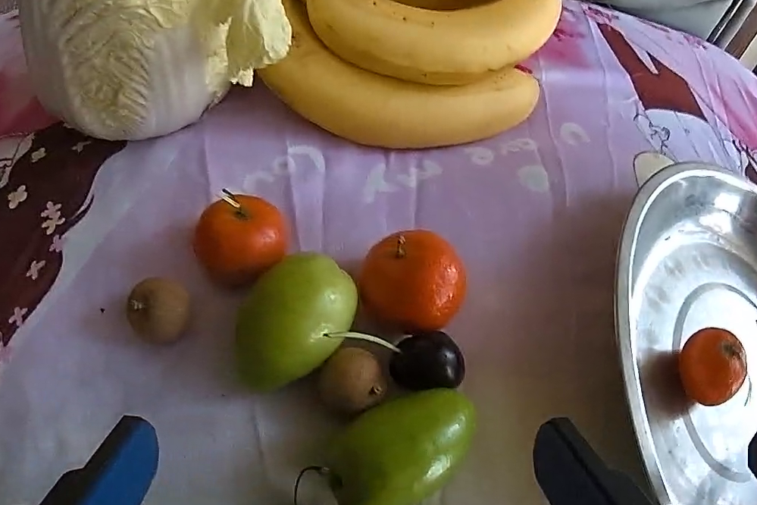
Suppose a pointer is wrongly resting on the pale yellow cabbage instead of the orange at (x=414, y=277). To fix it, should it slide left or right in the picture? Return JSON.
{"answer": "right"}
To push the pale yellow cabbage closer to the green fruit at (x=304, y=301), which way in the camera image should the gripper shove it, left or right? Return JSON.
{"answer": "right"}
